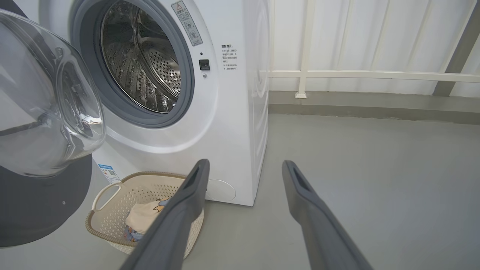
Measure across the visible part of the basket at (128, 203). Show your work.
Actual span ≈ 21.6 cm
Edges: (103, 239), (152, 171)
Apparent span = √((152 − 103)² + (239 − 171)²) = 84 px
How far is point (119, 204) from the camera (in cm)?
54.2
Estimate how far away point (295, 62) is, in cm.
111.8
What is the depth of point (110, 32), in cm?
47.8
